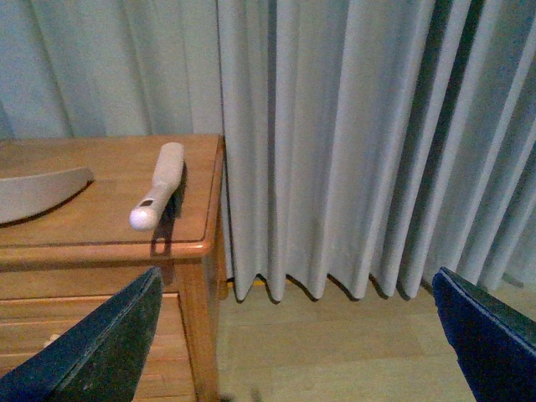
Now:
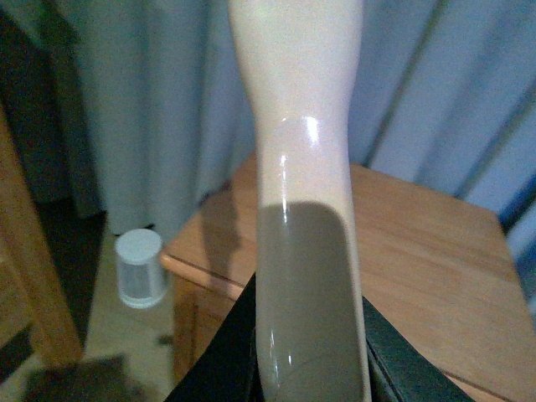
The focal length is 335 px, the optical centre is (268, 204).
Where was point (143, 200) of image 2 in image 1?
hidden
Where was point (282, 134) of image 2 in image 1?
out of view
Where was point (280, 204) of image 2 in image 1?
out of view
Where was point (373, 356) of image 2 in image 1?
on the gripper
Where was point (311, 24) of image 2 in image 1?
out of view
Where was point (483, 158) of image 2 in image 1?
out of view
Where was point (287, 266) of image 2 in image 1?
out of view
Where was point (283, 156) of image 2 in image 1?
out of view
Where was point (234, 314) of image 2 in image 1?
on the gripper
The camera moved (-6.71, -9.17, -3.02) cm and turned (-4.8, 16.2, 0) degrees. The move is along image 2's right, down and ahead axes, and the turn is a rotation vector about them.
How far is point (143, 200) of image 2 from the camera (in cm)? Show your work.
Same point in image 1: hidden, so can't triangulate
Estimated depth ≈ 86.0 cm
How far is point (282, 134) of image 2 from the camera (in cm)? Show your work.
Same point in image 1: out of view, so can't triangulate
Estimated depth ≈ 8.1 cm
